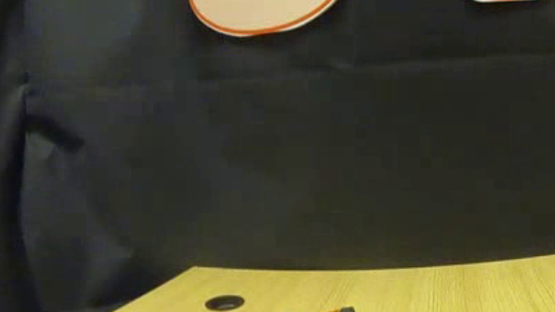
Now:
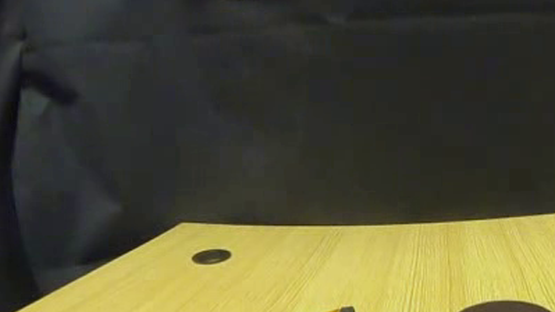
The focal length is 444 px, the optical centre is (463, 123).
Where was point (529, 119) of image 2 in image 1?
[543, 159]
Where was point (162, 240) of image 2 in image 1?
[174, 284]
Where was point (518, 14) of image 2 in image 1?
[528, 54]
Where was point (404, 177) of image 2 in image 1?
[418, 221]
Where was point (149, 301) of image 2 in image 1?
out of view
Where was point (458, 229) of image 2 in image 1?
[474, 271]
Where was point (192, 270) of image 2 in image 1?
out of view
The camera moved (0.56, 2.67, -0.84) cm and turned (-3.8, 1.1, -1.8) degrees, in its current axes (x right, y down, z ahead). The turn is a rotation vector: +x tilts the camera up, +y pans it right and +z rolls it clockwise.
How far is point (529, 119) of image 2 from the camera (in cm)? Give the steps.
In image 1: (543, 159)
Lens distortion: too large to triangulate
Estimated depth ≈ 62.9 cm
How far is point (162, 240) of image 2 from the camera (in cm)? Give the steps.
In image 1: (174, 284)
Lens distortion: too large to triangulate
Estimated depth ≈ 57.1 cm
